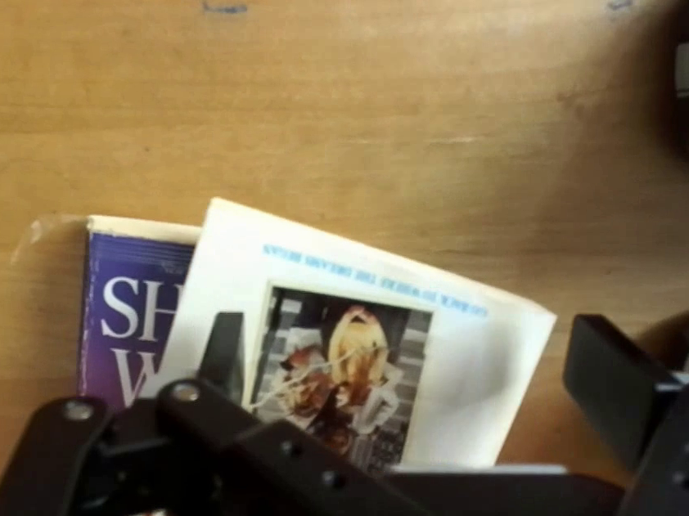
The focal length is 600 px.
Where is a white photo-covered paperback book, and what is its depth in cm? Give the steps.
Position in the image: (393, 348)
Endpoints: (182, 294), (517, 408)
Span in the image = sqrt((517 - 182)^2 + (408 - 294)^2) = 354 px
True span: about 10.2 cm
Distance from the camera = focal length * true span / span in the image = 600 * 10.2 / 354 = 17.3 cm
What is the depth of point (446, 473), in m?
0.097
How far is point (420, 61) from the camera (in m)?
0.202
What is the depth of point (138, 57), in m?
0.201
